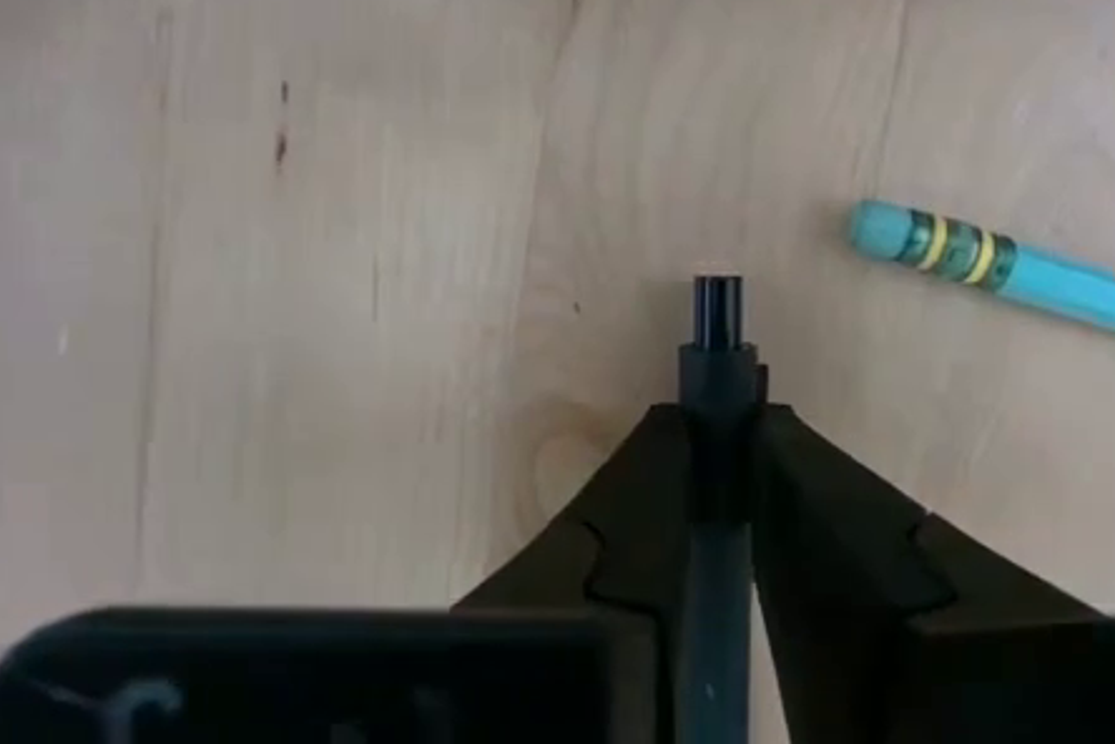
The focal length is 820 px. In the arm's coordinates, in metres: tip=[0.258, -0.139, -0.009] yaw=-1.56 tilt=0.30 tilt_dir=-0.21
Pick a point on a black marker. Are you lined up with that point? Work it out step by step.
Black marker: at (716, 333)
Going straight down, the gripper lands at: (690, 437)
Offset right in the picture ≈ 0.002 m
Offset up in the picture ≈ 0.015 m
Picture right, in the arm's axes = (cos(yaw), sin(yaw)) = (cos(-1.56), sin(-1.56)) = (0.011, -1.000)
Picture up, in the arm's axes = (-sin(yaw), cos(yaw)) = (1.000, 0.011)
Move = offset right × picture right + offset up × picture up = 0.002 × (0.011, -1.000) + 0.015 × (1.000, 0.011) = (0.015, -0.002) m
Goal = tip + move = (0.258, -0.139) + (0.015, -0.002) = (0.273, -0.141) m
Distance to move = √(0.015² + (-0.002)²) = 0.015 m
Lined up (within 0.02 m)? 0.015 < 0.02, so yes
